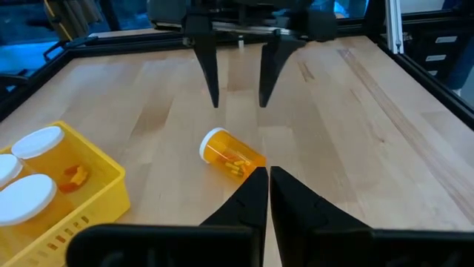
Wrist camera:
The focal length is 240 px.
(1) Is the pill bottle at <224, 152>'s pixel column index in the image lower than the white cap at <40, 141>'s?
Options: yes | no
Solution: no
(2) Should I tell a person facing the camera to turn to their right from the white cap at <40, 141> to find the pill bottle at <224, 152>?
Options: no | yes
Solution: no
